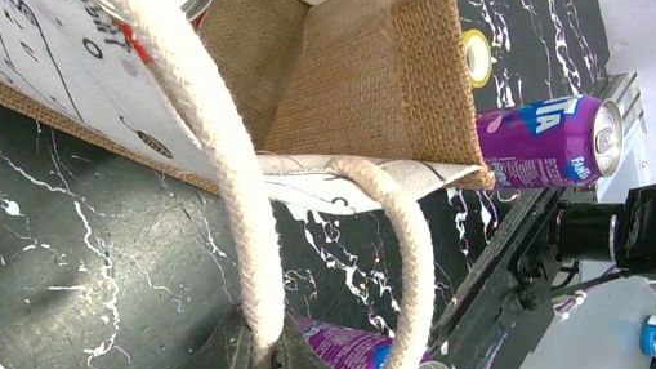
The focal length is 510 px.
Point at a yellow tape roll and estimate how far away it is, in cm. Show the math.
Pixel: (477, 47)
Opposite edges: (473, 30), (484, 85)
Apparent size = sqrt((484 - 473)^2 + (85 - 30)^2) = 56 px
Physical size ≈ 4.5 cm
Depth = focal length * physical size / apparent size = 510 * 4.5 / 56 = 41.0 cm
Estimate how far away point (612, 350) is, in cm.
70.5
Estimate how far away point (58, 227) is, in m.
0.240
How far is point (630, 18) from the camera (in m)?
0.625
